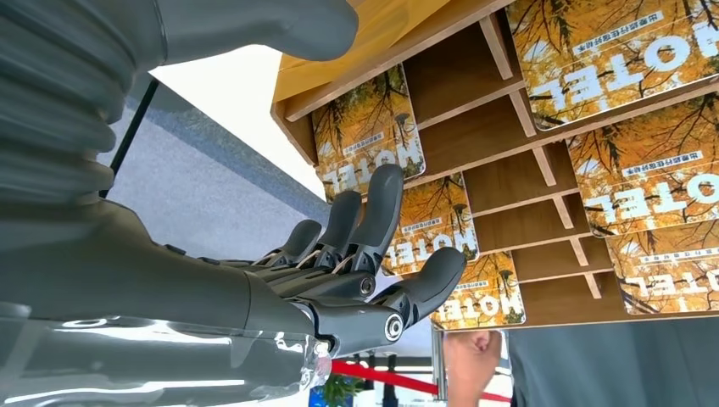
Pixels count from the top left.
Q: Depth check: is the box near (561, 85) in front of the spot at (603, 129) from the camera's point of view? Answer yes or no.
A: Yes.
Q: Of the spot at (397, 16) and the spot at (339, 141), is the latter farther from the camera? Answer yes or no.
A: Yes.
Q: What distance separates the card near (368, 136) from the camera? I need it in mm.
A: Roughly 160 mm.
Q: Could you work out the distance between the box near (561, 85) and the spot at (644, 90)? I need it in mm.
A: Roughly 22 mm.
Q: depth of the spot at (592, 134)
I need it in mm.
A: Roughly 143 mm.
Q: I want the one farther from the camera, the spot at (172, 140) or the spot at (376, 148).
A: The spot at (172, 140).
